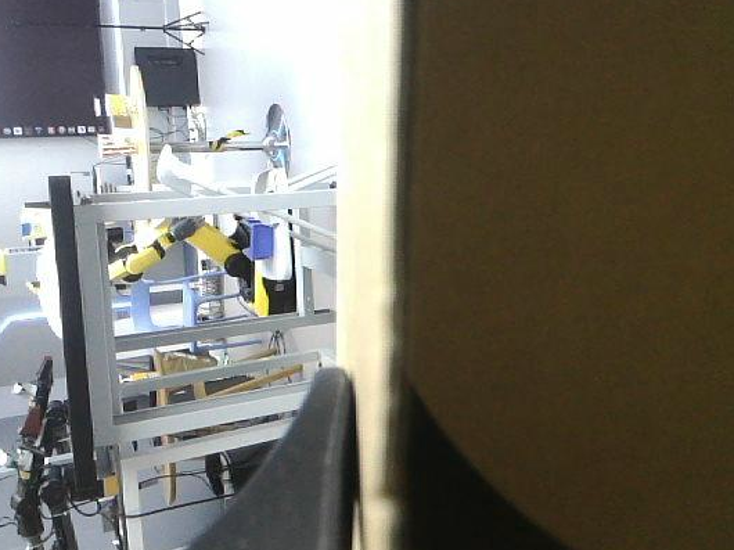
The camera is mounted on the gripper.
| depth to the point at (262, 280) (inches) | 136.0 |
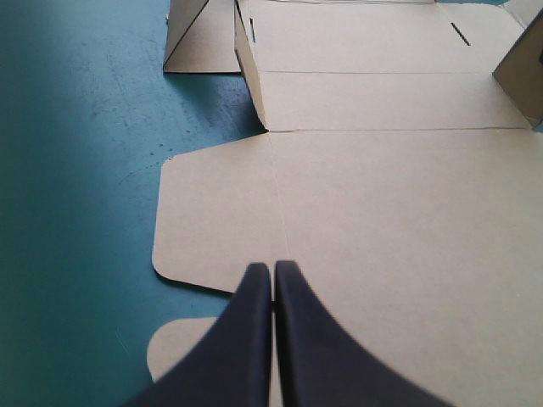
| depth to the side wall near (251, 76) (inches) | 17.0 |
